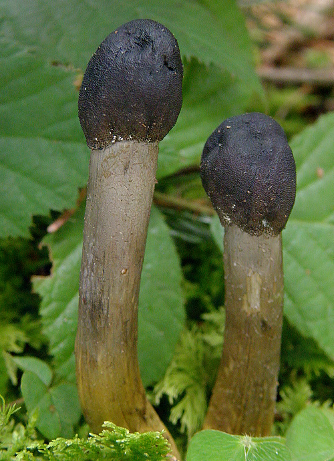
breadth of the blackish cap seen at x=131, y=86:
1.8 cm
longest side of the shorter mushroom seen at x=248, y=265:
6.5 cm
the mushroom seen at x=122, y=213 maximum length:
7.8 cm
